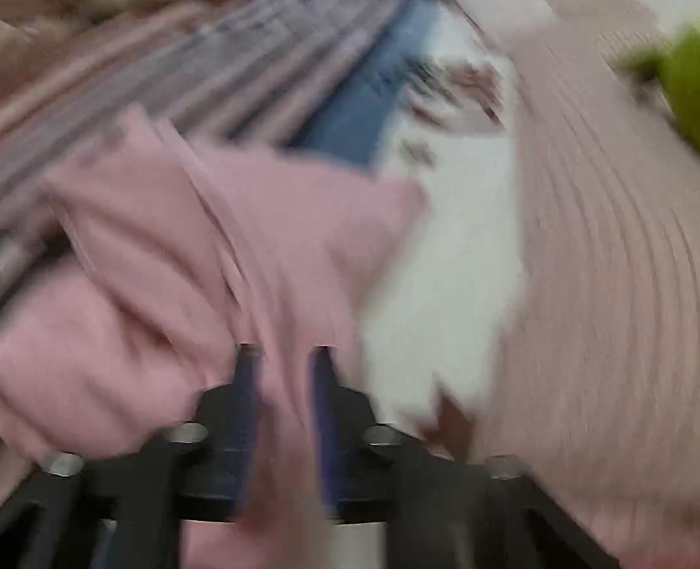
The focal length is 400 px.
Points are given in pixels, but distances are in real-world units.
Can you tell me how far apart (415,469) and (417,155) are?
0.310 metres

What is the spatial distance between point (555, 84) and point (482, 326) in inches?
11.32

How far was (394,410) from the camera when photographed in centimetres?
19.3

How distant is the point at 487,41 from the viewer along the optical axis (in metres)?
0.574

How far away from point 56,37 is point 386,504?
3.199 ft

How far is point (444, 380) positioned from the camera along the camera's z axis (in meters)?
0.205

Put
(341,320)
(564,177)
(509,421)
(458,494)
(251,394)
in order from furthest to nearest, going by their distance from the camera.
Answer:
(564,177) > (341,320) > (509,421) > (251,394) > (458,494)

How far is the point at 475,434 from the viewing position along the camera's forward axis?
0.606 feet

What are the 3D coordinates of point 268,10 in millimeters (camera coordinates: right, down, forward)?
(-153, -595, 709)

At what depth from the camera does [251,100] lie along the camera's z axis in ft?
1.346

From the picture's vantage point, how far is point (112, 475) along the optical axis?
62 mm

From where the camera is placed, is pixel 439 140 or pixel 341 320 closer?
pixel 341 320

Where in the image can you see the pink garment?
(170, 268)

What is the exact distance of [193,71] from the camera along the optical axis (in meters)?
0.478

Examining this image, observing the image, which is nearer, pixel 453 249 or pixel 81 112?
pixel 453 249

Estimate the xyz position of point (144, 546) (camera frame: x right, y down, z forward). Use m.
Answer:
(-0.028, 0.041, 0.045)

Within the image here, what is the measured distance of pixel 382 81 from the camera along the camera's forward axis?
0.448m

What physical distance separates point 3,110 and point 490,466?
2.411 feet
